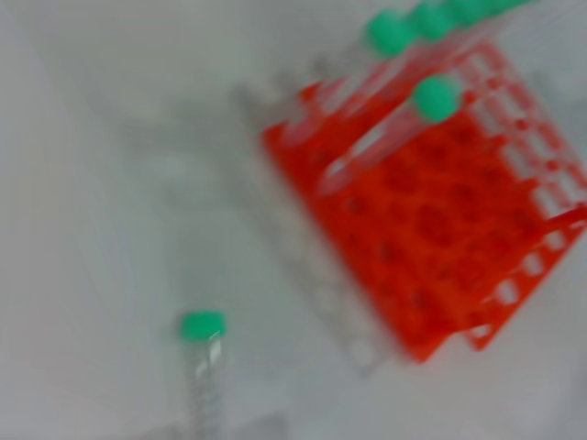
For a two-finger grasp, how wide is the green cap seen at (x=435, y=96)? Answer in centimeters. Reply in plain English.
The real width of the green cap seen at (x=435, y=96) is roughly 2.0 cm.
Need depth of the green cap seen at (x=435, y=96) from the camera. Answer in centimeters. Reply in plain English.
Measured from the camera, the green cap seen at (x=435, y=96) is 25.6 cm away.
